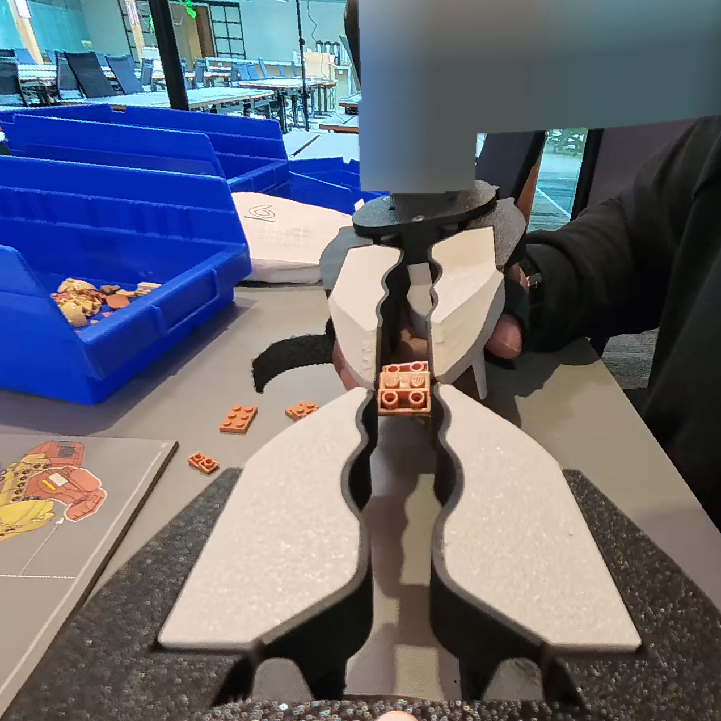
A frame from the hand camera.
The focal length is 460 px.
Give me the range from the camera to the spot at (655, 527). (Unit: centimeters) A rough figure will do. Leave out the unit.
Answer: 21
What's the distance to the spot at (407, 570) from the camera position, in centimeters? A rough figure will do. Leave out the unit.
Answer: 20
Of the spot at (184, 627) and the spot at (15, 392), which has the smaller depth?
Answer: spot at (184, 627)
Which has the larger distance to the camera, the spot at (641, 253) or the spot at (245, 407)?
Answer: spot at (641, 253)
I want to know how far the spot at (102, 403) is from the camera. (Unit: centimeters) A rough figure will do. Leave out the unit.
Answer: 32
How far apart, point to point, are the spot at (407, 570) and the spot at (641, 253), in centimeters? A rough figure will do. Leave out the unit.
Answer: 32
